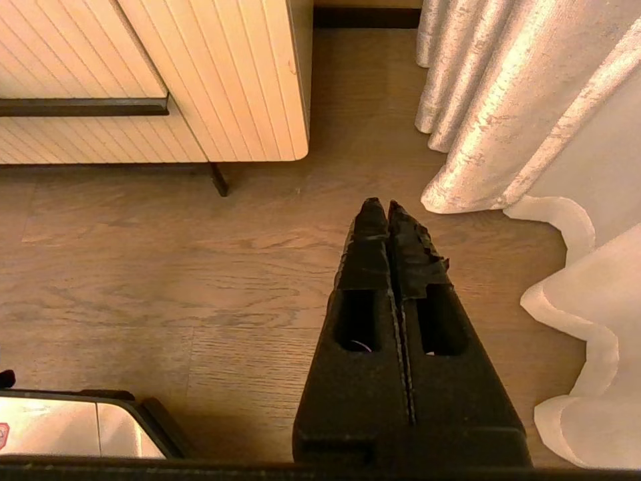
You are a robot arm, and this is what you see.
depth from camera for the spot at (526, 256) approx. 81.1 cm
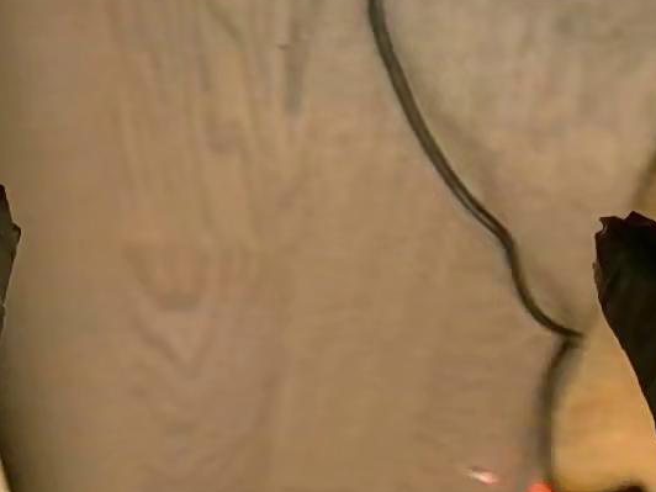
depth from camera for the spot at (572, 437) approx. 73.2 cm
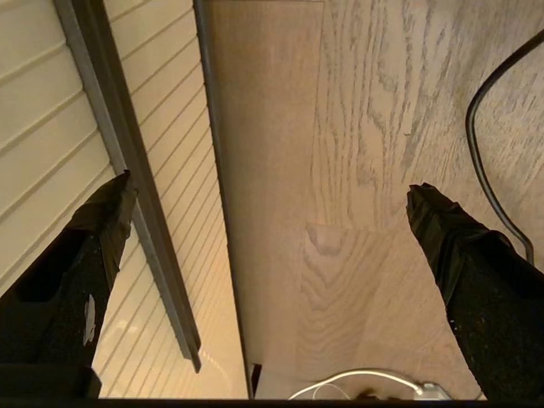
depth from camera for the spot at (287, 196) approx. 54.0 cm
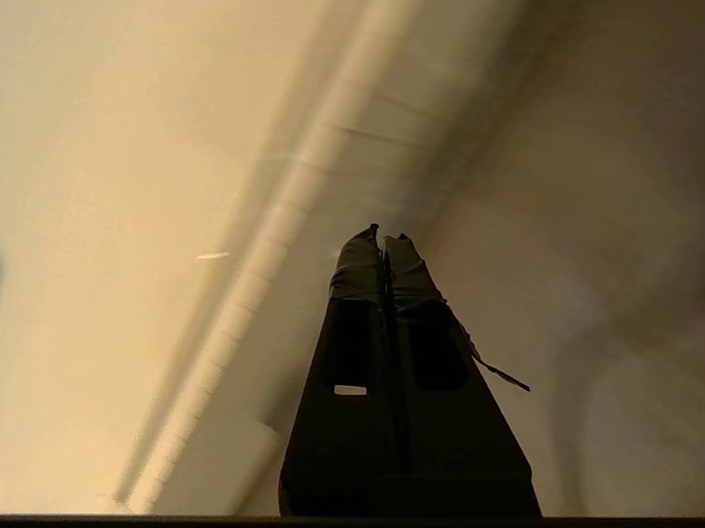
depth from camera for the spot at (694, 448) approx. 55.2 cm
